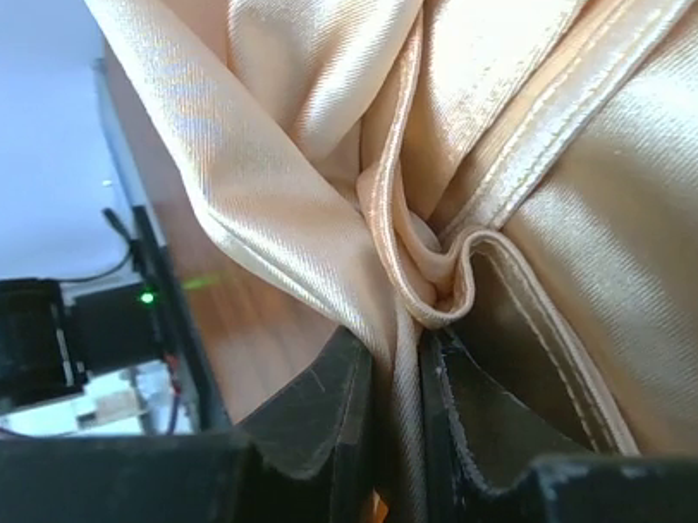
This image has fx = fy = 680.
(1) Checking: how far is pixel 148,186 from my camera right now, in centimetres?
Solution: 54.9 centimetres
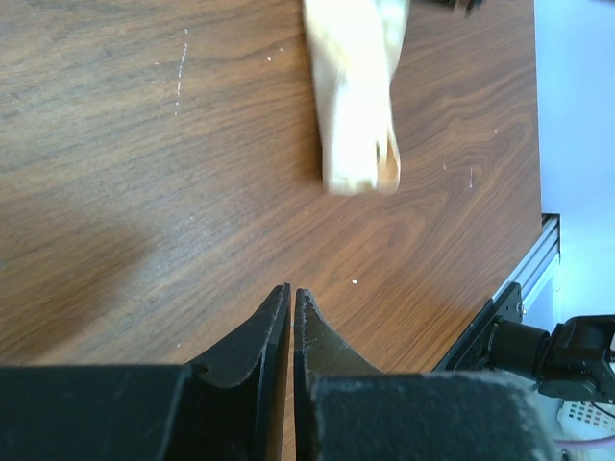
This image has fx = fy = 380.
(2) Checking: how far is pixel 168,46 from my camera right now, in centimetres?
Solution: 18.7 centimetres
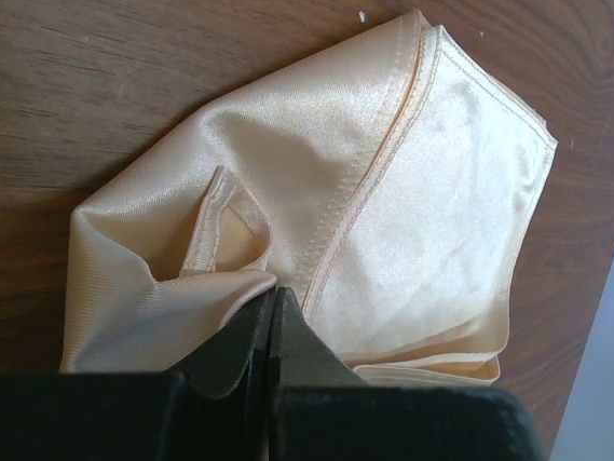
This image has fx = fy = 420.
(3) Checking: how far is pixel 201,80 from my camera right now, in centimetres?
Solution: 11.8 centimetres
